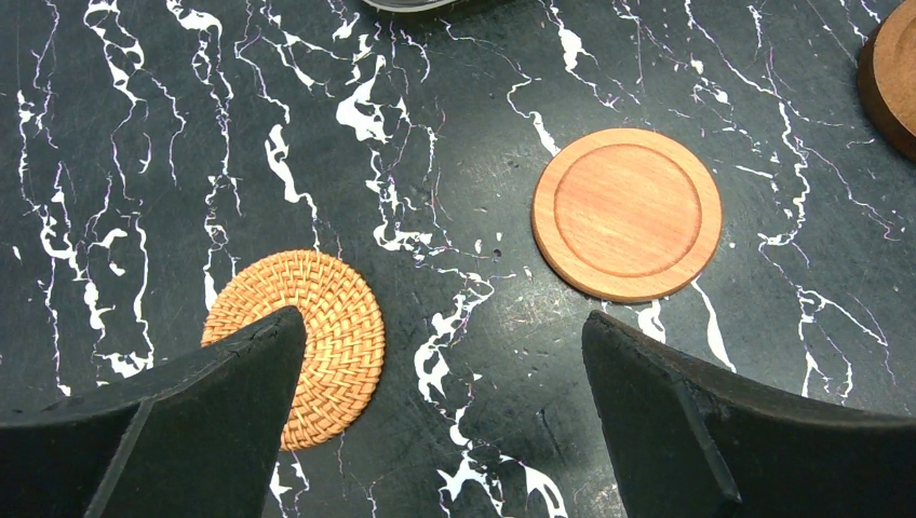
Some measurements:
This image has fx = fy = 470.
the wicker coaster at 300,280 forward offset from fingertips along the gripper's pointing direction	6.5 centimetres
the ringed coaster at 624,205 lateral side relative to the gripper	right
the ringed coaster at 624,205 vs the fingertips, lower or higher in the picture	higher
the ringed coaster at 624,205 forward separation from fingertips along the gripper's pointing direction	8.6 centimetres
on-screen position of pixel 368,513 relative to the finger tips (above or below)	below
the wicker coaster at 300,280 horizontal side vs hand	left
